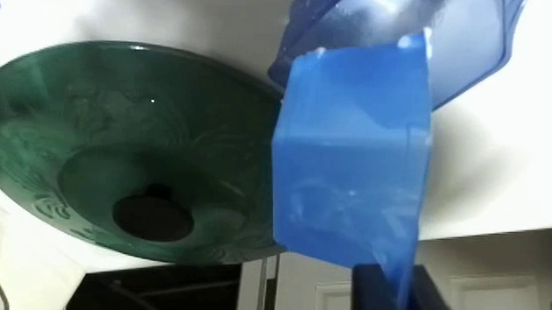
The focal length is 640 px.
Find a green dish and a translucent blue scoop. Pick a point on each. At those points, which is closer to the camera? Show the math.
Green dish: pixel (120, 129), depth ≈ 36.1 cm
Translucent blue scoop: pixel (350, 149), depth ≈ 15.5 cm
Compare the depths: 15.5 < 36.1
Answer: translucent blue scoop
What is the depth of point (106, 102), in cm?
34.9
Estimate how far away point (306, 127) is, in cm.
16.1
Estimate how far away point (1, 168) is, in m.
0.42
